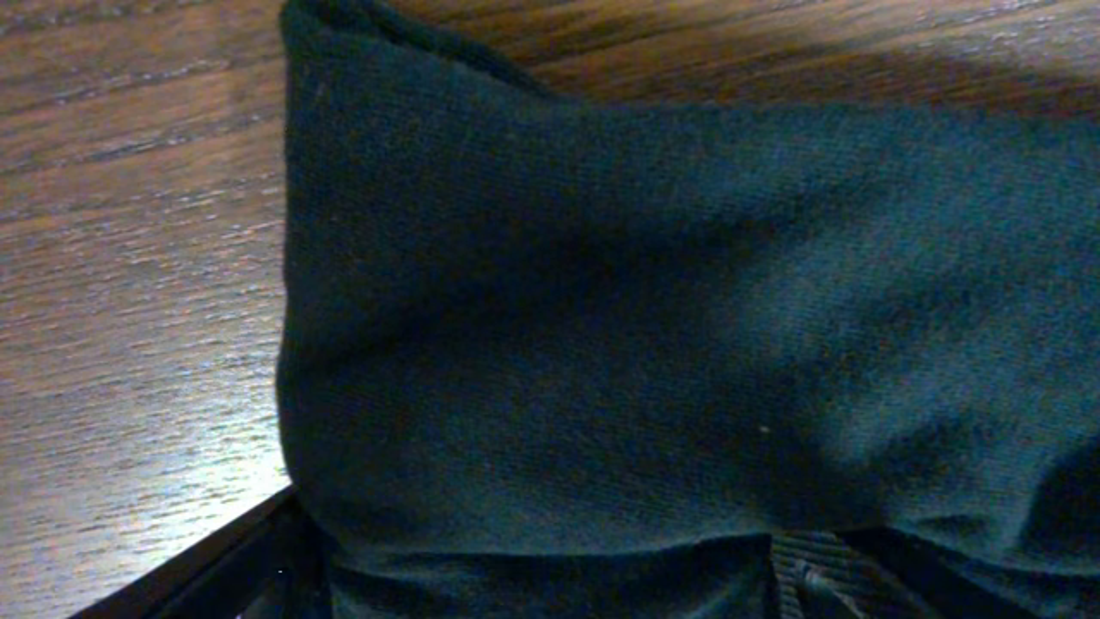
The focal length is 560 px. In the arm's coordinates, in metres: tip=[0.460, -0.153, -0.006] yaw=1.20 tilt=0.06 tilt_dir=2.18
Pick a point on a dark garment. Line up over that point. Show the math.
Dark garment: pixel (684, 329)
Spot straight below the gripper: (546, 508)
Gap right in the picture ≈ 0.018 m
Gap up in the picture ≈ 0.037 m
Picture right, in the arm's axes = (cos(yaw), sin(yaw)) = (cos(1.20), sin(1.20)) = (0.362, 0.932)
Picture up, in the arm's axes = (-sin(yaw), cos(yaw)) = (-0.932, 0.362)
Move = gap right × picture right + gap up × picture up = 0.018 × (0.362, 0.932) + 0.037 × (-0.932, 0.362) = (-0.028, 0.030) m
Goal = tip + move = (0.460, -0.153) + (-0.028, 0.030) = (0.432, -0.123) m
Distance to move = √((-0.028)² + 0.030²) = 0.041 m
Lined up before moving (within 0.02 m)? 0.041 ≥ 0.02, so no
